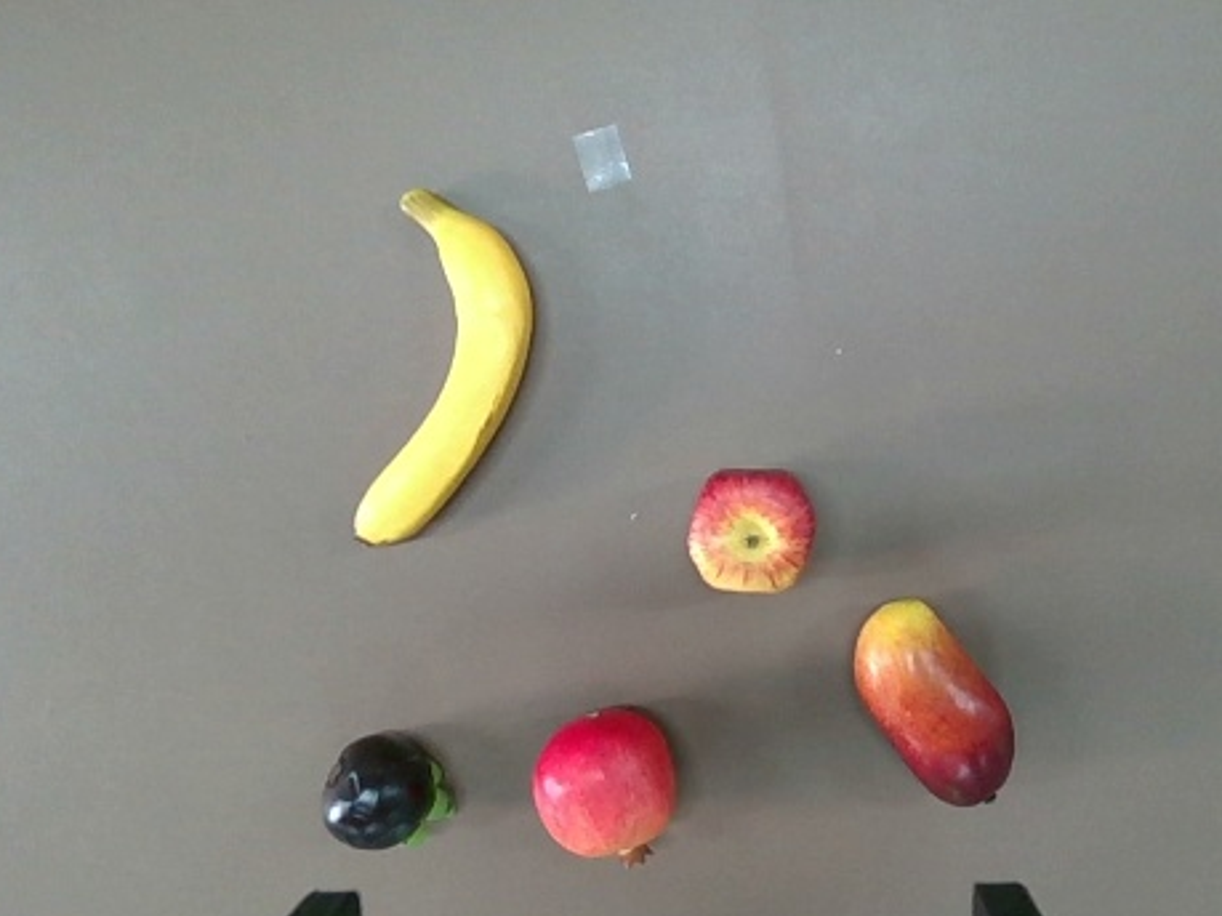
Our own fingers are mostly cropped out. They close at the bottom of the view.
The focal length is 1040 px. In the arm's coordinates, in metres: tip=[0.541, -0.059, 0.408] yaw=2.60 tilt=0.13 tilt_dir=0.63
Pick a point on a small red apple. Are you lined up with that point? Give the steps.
Small red apple: at (752, 523)
Going straight down, the gripper lands at: (754, 498)
Offset right in the image: about -0.001 m
Offset up in the image: about -0.012 m
Image right, in the arm's axes = (cos(yaw), sin(yaw)) = (cos(2.60), sin(2.60)) = (-0.857, 0.516)
Image up, in the arm's axes = (-sin(yaw), cos(yaw)) = (-0.516, -0.857)
Move = offset right * image right + offset up * image up = -0.001 * (-0.857, 0.516) + (-0.012) * (-0.516, -0.857) = (0.007, 0.010) m
Target = tip + move = (0.541, -0.059) + (0.007, 0.010) = (0.548, -0.049) m
Length of the move = sqrt(0.007^2 + 0.010^2) = 0.012 m
Lined up (within 0.02 m)? 0.012 < 0.02, so yes
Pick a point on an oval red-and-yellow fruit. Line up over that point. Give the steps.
Oval red-and-yellow fruit: at (930, 696)
Going straight down, the gripper lands at: (754, 498)
Offset right in the image: about 0.090 m
Offset up in the image: about -0.108 m
Image right, in the arm's axes = (cos(yaw), sin(yaw)) = (cos(2.60), sin(2.60)) = (-0.857, 0.516)
Image up, in the arm's axes = (-sin(yaw), cos(yaw)) = (-0.516, -0.857)
Move = offset right * image right + offset up * image up = 0.090 * (-0.857, 0.516) + (-0.108) * (-0.516, -0.857) = (-0.021, 0.139) m
Target = tip + move = (0.541, -0.059) + (-0.021, 0.139) = (0.520, 0.080) m
Length of the move = sqrt((-0.021)^2 + 0.139^2) = 0.141 m
Lined up before moving (within 0.02 m)? 0.141 >= 0.02, so no
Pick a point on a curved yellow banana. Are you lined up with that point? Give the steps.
Curved yellow banana: at (427, 469)
Going straight down, the gripper lands at: (754, 498)
Offset right in the image: about -0.171 m
Offset up in the image: about 0.015 m
Image right, in the arm's axes = (cos(yaw), sin(yaw)) = (cos(2.60), sin(2.60)) = (-0.857, 0.516)
Image up, in the arm's axes = (-sin(yaw), cos(yaw)) = (-0.516, -0.857)
Move = offset right * image right + offset up * image up = -0.171 * (-0.857, 0.516) + 0.015 * (-0.516, -0.857) = (0.139, -0.101) m
Target = tip + move = (0.541, -0.059) + (0.139, -0.101) = (0.680, -0.160) m
Length of the move = sqrt(0.139^2 + (-0.101)^2) = 0.172 m
Lined up (within 0.02 m)? 0.172 >= 0.02, so no
